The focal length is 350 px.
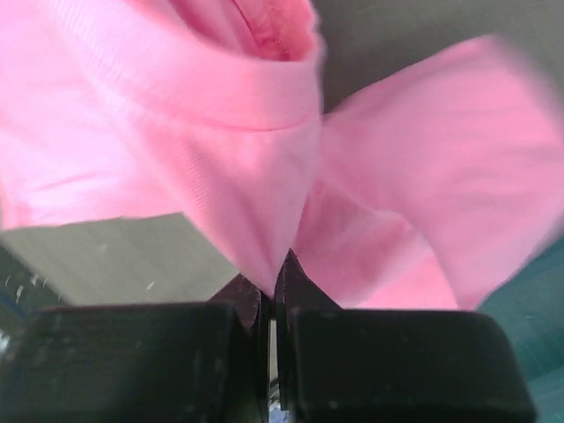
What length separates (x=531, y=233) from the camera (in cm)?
28.4

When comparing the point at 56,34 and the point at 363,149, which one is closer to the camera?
the point at 363,149

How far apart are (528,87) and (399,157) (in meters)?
0.099

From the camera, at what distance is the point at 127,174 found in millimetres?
343

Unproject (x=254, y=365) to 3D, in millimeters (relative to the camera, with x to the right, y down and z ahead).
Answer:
(-4, 25, 55)

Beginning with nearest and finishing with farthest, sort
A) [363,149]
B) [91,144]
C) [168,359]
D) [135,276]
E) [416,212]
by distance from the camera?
1. [168,359]
2. [363,149]
3. [416,212]
4. [91,144]
5. [135,276]

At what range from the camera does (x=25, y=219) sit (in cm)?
37.1

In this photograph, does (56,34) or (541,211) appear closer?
(541,211)

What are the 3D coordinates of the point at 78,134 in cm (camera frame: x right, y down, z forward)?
(-19.7, -7.4, 33.4)

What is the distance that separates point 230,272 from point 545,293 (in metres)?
0.330

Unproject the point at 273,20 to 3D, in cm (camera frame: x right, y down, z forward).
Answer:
(-0.6, -12.9, 23.3)

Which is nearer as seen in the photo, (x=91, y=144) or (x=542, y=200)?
(x=542, y=200)

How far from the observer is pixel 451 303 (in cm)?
33.2

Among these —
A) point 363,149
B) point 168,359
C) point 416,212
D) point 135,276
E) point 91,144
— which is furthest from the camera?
point 135,276

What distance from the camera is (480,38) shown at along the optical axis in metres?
0.277

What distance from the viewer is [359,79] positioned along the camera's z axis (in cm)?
29.5

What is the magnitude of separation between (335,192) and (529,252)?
181mm

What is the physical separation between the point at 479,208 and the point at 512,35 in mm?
141

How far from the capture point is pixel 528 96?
0.244 metres

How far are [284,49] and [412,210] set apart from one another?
0.161 m

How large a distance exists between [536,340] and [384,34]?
35.9 centimetres

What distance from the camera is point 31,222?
37.2 cm

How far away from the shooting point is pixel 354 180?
27.6 centimetres
